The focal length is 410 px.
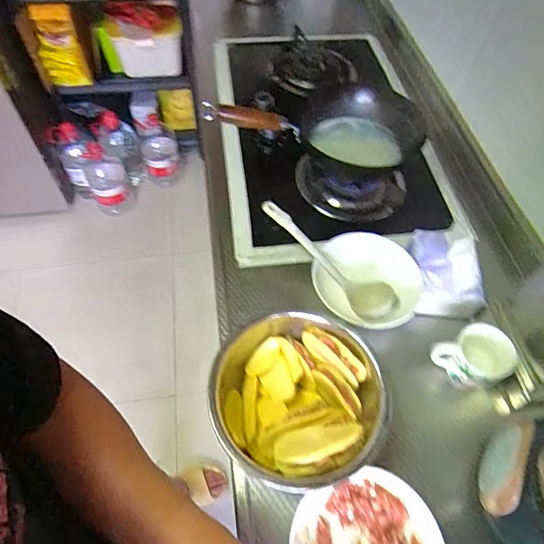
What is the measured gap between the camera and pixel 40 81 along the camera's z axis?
154.7 centimetres

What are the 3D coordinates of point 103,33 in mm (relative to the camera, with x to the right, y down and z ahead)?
(-613, -872, 1496)

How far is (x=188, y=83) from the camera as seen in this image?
1.690 m

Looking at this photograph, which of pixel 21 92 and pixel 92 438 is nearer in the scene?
pixel 92 438

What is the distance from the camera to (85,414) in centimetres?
33.7

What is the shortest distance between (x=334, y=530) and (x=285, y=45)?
114.4 cm

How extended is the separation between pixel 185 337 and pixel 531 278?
1190 millimetres

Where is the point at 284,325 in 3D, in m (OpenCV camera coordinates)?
(0.019, 0.079, 0.615)

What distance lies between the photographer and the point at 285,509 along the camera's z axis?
53.2 cm

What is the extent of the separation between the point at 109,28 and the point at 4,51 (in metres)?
0.367

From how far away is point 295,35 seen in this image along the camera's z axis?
1.147 metres

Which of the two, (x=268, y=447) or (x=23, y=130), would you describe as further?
(x=23, y=130)

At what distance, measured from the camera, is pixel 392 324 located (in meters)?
0.639

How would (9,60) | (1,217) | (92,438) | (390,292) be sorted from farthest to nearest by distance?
1. (1,217)
2. (9,60)
3. (390,292)
4. (92,438)

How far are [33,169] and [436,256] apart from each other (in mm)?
1665

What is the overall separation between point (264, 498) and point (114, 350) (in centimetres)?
131.1

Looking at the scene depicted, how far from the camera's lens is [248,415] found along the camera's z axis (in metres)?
0.583

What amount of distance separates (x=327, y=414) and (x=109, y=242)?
5.014 feet

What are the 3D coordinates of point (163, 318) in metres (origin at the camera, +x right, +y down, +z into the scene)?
(-0.454, 0.197, 1.723)

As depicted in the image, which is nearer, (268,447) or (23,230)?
(268,447)

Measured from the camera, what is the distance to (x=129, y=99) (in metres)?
1.700

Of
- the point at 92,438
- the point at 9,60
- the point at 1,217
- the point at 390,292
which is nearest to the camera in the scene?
the point at 92,438

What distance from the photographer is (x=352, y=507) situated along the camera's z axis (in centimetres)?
51.1
